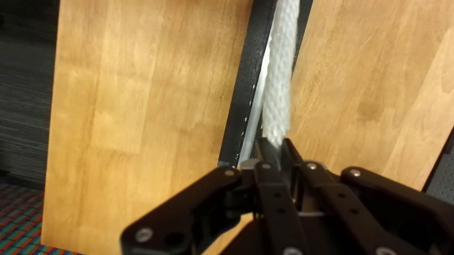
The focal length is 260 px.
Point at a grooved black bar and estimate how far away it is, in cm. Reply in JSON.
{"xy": [232, 151], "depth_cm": 34.8}
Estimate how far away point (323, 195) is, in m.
0.099
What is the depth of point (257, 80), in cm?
32.4
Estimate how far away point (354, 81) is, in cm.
37.7
